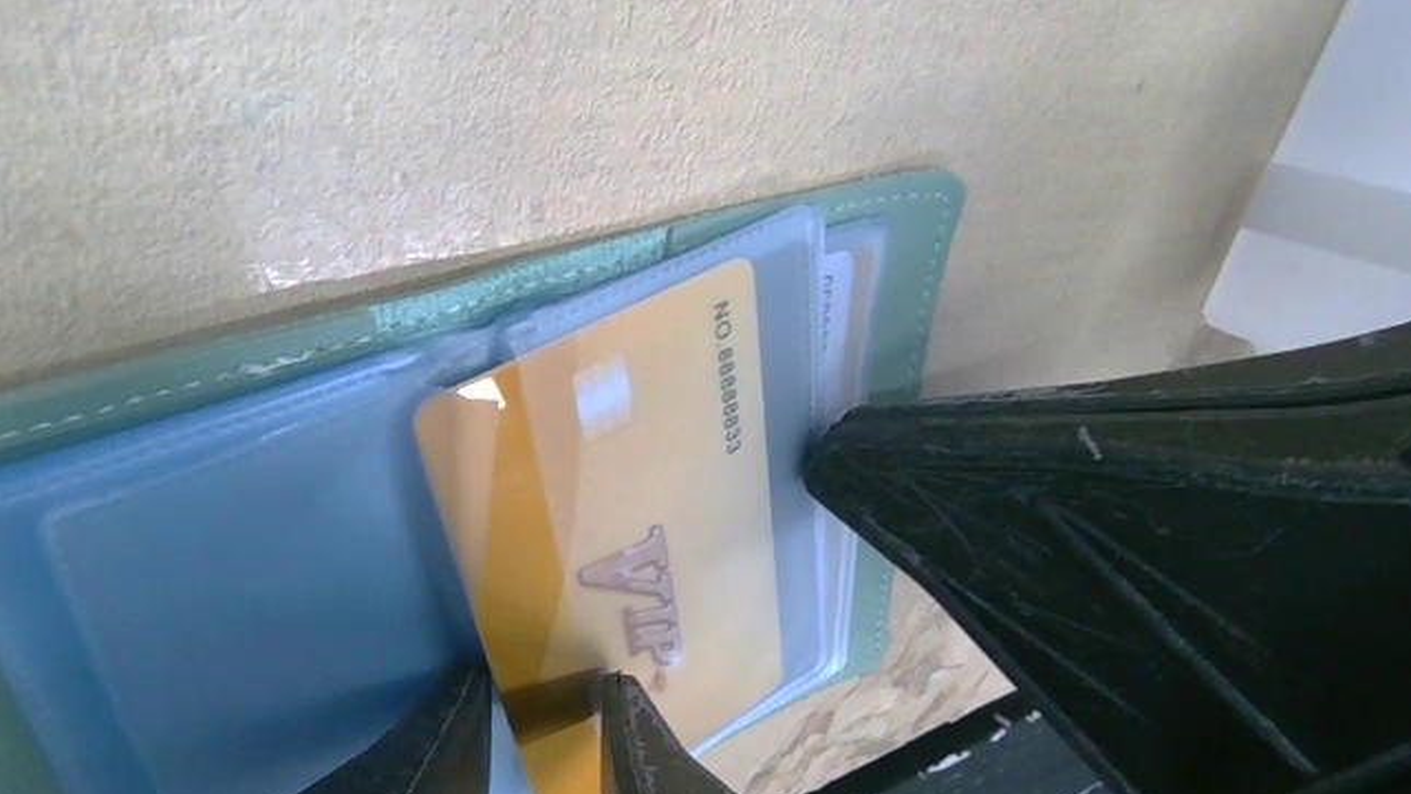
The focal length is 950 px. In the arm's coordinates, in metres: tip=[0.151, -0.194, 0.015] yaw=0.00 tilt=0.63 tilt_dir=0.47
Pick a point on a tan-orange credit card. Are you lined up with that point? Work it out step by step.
Tan-orange credit card: pixel (596, 448)
Spot straight below the gripper: (540, 685)
Error right in the image ≈ 0.011 m
Error up in the image ≈ 0.037 m
Image right, in the arm's axes = (cos(yaw), sin(yaw)) = (cos(0.00), sin(0.00)) = (1.000, 0.000)
Image up, in the arm's axes = (-sin(yaw), cos(yaw)) = (0.000, 1.000)
Move = error right × image right + error up × image up = 0.011 × (1.000, 0.000) + 0.037 × (0.000, 1.000) = (0.011, 0.037) m
Target = tip + move = (0.151, -0.194) + (0.011, 0.037) = (0.162, -0.157) m
Distance to move = √(0.011² + 0.037²) = 0.039 m
Lined up (within 0.02 m)? 0.039 ≥ 0.02, so no
